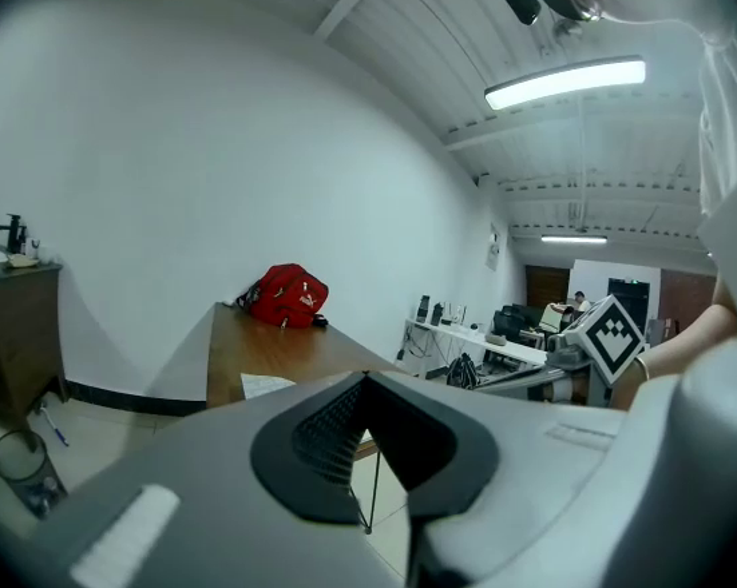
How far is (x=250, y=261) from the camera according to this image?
973 mm

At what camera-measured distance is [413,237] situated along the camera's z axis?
1.75m

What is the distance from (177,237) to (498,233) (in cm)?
348.1

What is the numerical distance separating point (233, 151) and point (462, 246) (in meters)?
2.45

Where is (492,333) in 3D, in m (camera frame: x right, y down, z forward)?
(2.105, 0.692, 3.144)

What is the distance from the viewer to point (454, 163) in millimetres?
2052

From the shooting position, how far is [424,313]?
1786 millimetres

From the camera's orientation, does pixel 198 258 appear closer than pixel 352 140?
Yes

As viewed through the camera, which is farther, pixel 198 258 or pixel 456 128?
pixel 456 128

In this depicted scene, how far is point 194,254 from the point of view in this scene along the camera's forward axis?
0.79 m

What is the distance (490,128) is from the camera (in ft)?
4.90

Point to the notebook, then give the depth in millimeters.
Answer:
(262, 385), 366 millimeters

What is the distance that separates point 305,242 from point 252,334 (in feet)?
2.17

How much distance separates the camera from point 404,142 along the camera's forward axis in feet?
4.92

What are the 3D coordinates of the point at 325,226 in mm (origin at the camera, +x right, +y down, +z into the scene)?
(-269, -425, 1209)

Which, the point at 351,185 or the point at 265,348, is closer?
the point at 265,348

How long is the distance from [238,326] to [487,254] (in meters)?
2.77

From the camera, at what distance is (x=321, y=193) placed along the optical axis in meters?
1.15
